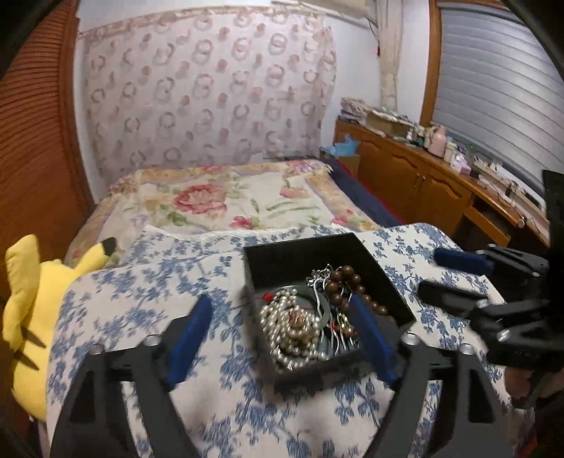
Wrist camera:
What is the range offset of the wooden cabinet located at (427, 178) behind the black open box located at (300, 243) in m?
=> 0.937
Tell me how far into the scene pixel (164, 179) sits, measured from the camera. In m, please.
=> 1.044
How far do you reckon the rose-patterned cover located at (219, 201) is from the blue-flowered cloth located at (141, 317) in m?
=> 0.797
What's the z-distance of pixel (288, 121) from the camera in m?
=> 1.802
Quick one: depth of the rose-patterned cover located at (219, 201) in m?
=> 0.936
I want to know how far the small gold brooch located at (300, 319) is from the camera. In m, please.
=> 0.181
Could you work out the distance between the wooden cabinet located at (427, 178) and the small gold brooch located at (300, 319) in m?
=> 1.447
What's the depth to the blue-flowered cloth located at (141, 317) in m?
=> 0.193
